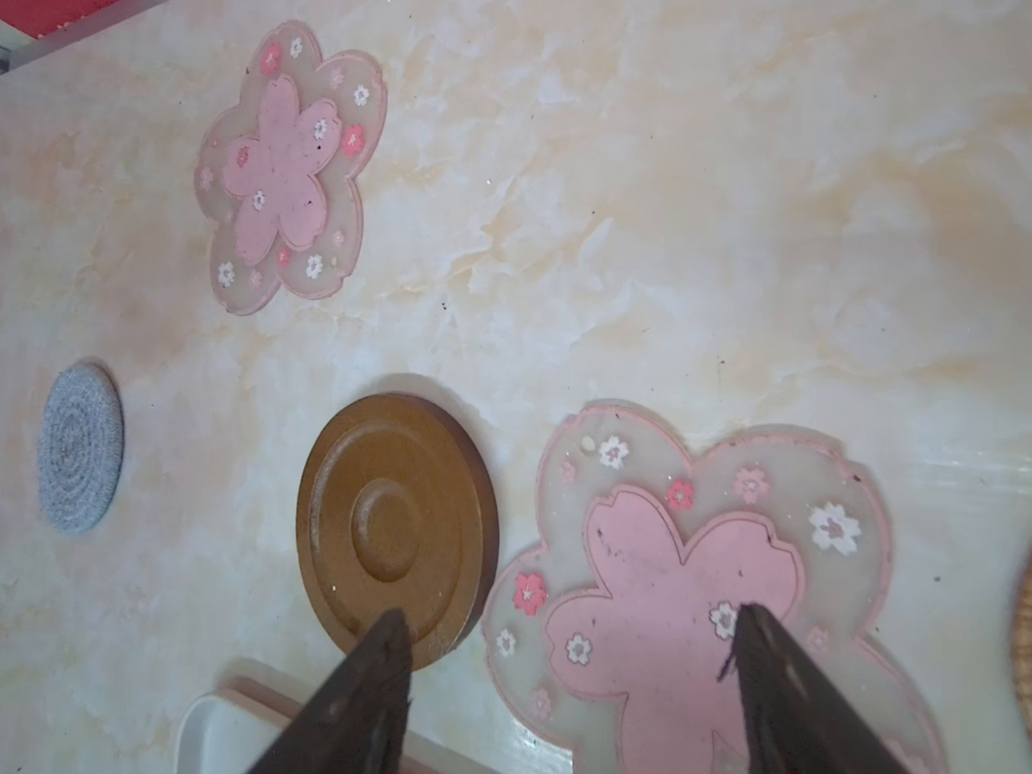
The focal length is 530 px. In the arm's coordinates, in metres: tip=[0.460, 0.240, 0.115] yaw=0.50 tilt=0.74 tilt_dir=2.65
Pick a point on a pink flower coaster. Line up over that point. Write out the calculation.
Pink flower coaster: at (676, 538)
Spot straight below the gripper: (695, 527)
Error right in the picture ≈ -0.007 m
Error up in the picture ≈ -0.004 m
Picture right, in the arm's axes = (cos(yaw), sin(yaw)) = (cos(0.50), sin(0.50)) = (0.878, 0.479)
Picture up, in the arm's axes = (-sin(yaw), cos(yaw)) = (-0.479, 0.878)
Move = error right * picture right + error up * picture up = -0.007 * (0.878, 0.479) + (-0.004) * (-0.479, 0.878) = (-0.004, -0.007) m
Goal = tip + move = (0.460, 0.240) + (-0.004, -0.007) = (0.456, 0.233) m
Distance to move = sqrt((-0.004)^2 + (-0.007)^2) = 0.008 m
Lined up already (within 0.02 m)? 0.008 < 0.02, so yes
